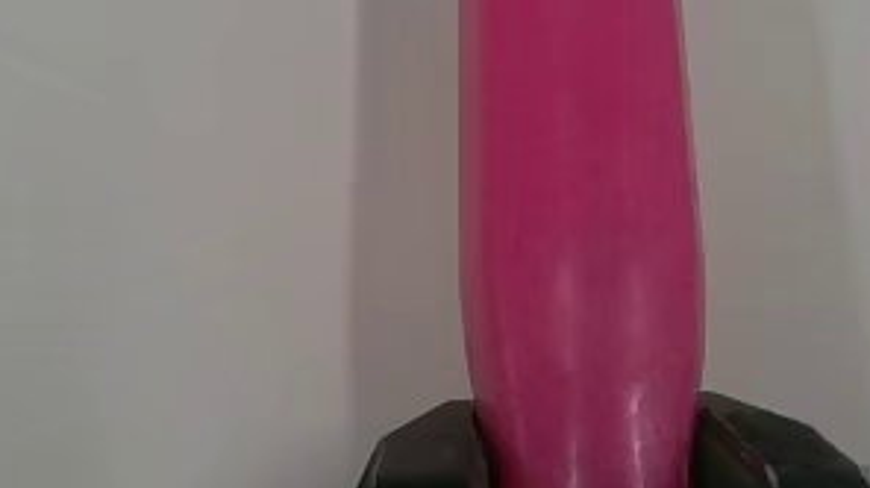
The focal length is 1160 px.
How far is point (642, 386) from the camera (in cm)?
8.7
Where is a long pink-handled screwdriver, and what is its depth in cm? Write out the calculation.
Pixel: (583, 280)
Edges: (476, 400), (694, 390)
Size in pixels = sqrt((694 - 476)^2 + (400 - 390)^2) = 218 px
Actual size ≈ 1.7 cm
Depth = focal length * actual size / size in pixels = 1160 * 1.7 / 218 = 9.0 cm
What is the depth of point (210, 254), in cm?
11.1
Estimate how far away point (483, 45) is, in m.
0.10
